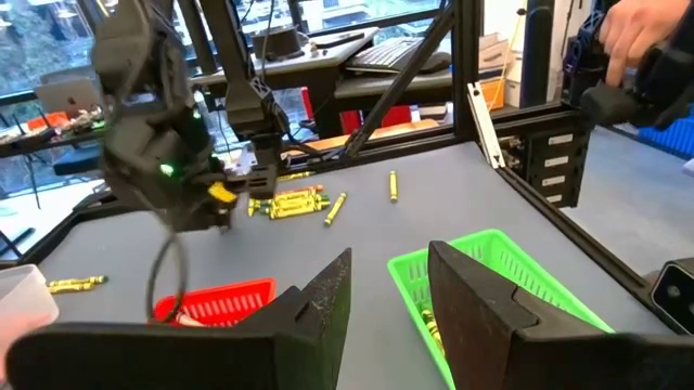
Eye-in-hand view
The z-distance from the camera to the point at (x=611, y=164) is 202 centimetres.
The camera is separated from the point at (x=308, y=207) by 53 centimetres.
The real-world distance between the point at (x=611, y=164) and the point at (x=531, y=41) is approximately 86 centimetres.
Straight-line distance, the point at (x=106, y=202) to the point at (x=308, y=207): 42 centimetres.
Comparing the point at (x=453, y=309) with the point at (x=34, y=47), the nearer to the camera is the point at (x=453, y=309).
